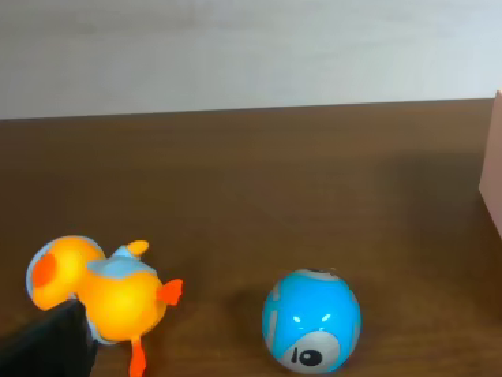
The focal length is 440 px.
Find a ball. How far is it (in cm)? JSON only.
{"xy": [310, 308], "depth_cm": 24.4}
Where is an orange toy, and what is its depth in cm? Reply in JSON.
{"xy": [119, 288], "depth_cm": 27.1}
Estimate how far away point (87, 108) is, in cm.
62.4
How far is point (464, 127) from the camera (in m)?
0.55
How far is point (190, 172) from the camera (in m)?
0.48
